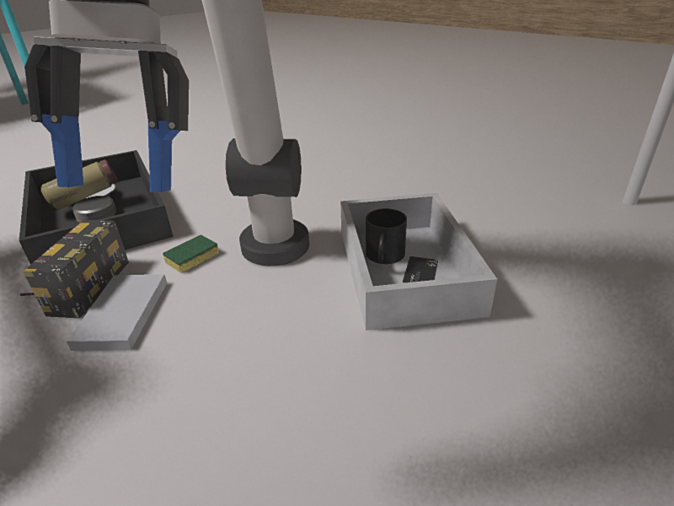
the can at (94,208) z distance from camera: 39.6 inches
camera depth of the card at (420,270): 32.5 inches
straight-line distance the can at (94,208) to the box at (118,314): 15.3 inches
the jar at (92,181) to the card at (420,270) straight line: 29.9 inches
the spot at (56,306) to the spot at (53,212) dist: 17.0 inches
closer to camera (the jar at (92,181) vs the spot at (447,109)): The jar at (92,181)
